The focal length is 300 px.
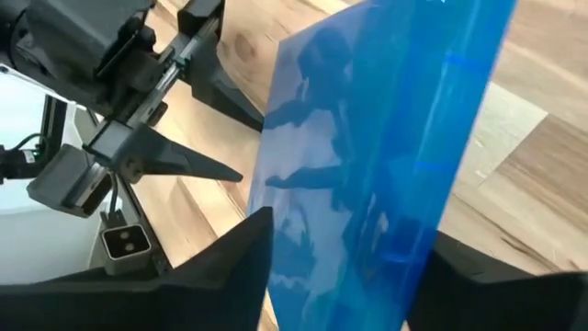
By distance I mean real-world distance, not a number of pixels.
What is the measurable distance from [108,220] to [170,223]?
9.1 cm

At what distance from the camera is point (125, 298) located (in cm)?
3.4

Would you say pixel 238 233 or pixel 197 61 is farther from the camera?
pixel 197 61

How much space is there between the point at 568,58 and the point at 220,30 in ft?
0.706

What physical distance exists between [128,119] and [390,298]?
0.590 feet

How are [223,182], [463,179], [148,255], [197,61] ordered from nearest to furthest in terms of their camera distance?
[463,179], [197,61], [223,182], [148,255]

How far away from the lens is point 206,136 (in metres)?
0.290

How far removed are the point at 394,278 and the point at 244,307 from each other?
36mm

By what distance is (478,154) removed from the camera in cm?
14.4

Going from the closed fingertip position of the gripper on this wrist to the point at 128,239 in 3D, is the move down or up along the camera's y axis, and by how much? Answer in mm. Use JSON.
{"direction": "down", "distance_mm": 65}

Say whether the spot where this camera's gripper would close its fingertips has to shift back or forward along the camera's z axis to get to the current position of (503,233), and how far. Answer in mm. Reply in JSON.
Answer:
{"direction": "forward", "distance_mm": 29}

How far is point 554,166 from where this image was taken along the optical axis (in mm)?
126

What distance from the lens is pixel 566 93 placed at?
0.123 metres

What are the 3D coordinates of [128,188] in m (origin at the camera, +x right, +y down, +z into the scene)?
(-0.236, 0.028, 0.407)

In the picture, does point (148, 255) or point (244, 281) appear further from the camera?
point (148, 255)

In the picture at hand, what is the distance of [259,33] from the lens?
240mm

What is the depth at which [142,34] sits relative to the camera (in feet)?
0.621

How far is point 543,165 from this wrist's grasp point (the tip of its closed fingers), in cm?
10.0

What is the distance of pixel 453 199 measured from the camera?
15.2cm

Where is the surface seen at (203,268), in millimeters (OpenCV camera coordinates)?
(-20, 21, 62)

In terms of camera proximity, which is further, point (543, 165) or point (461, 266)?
point (543, 165)

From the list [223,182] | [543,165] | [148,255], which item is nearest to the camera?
[543,165]

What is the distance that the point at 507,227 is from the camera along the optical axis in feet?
0.451

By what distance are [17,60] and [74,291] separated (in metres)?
0.217

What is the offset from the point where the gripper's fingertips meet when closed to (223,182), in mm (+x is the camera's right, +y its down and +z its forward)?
(-80, -5, 166)

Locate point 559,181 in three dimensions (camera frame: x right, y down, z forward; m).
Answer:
(0.111, 0.006, 0.125)

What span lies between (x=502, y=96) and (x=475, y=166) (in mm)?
35
